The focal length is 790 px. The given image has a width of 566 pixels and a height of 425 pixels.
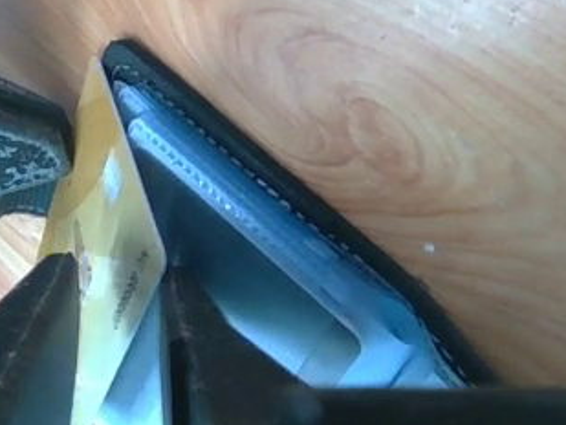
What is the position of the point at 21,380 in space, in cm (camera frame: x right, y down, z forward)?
(-2.9, 1.9, 8.5)

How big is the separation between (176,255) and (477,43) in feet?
0.225

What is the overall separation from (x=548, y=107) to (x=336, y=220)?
0.134 feet

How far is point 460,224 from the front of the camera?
0.123 metres

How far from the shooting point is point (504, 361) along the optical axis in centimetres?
12.9

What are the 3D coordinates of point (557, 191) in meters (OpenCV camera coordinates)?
(0.036, -0.003, 0.111)

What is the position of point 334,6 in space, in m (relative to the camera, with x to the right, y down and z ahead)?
(0.007, -0.031, 0.120)

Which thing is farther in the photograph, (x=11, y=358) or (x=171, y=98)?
(x=171, y=98)

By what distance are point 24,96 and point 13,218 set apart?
60 millimetres

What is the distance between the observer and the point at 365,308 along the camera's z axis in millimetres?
130

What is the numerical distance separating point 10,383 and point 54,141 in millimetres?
90

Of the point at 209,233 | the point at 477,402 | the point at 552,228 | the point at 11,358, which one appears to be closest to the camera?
the point at 477,402

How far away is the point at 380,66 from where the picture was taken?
0.393 ft

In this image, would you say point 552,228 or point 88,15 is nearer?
point 552,228

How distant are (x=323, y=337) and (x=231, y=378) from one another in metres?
0.046

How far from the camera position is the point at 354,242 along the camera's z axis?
0.135 m

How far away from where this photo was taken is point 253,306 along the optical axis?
14.2cm

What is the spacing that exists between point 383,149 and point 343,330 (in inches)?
1.17

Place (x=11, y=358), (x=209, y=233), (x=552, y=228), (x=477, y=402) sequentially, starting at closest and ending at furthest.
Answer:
(x=477, y=402) → (x=11, y=358) → (x=552, y=228) → (x=209, y=233)

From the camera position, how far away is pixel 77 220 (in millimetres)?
167

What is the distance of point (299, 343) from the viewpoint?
13.8 cm

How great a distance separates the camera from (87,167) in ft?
0.533

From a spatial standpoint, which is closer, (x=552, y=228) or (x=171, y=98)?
(x=552, y=228)
